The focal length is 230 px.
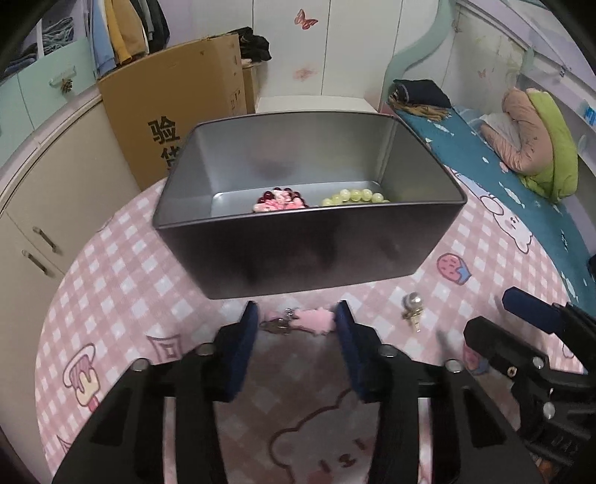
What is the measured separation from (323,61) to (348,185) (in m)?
1.30

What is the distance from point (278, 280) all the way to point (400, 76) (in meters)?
1.51

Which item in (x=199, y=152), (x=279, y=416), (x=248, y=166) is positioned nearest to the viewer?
(x=279, y=416)

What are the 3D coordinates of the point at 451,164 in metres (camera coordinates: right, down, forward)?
(0.611, -0.345, 0.734)

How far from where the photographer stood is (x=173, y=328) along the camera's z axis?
0.12 m

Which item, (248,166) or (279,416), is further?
(248,166)

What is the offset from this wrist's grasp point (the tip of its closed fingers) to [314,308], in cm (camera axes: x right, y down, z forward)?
(0.9, -0.1, 0.0)

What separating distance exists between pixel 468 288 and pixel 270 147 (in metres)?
0.18

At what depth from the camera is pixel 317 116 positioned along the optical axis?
0.14 metres

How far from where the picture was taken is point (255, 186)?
0.596 ft

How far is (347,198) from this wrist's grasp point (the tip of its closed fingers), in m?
0.09

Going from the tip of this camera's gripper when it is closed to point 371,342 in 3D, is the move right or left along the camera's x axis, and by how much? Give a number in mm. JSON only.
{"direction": "right", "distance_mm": 30}

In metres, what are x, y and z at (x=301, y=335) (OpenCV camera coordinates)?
(0.001, 0.047, 0.121)

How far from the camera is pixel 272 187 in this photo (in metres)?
0.18

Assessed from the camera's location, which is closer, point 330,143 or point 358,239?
point 358,239

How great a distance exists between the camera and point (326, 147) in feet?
0.52

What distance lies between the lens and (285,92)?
114.5 cm

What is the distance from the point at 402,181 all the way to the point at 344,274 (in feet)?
0.27

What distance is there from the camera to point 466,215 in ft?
0.58

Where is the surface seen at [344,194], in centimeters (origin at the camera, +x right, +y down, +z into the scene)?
(3.5, -4.2, 17.0)

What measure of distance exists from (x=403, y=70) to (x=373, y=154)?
1.40 m

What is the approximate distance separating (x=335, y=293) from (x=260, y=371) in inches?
2.48

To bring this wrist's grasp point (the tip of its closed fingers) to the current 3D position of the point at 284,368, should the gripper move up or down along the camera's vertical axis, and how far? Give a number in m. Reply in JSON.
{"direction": "down", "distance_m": 0.028}

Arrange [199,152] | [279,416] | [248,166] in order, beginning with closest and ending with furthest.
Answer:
[279,416], [199,152], [248,166]

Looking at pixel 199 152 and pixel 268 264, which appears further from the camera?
pixel 199 152

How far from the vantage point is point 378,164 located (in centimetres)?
17.4

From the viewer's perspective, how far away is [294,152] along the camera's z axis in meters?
0.16
